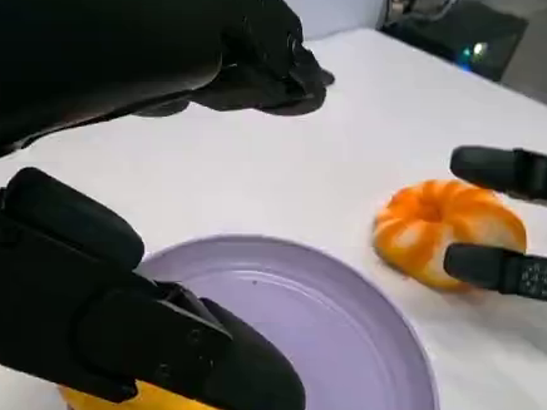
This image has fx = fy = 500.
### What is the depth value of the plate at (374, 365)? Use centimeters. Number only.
31.2

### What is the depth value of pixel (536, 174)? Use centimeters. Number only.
30.6

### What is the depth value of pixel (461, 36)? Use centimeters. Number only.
135.3

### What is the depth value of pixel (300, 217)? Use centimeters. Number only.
42.0

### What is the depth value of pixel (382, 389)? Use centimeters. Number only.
30.0

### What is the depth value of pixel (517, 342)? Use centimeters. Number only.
34.8

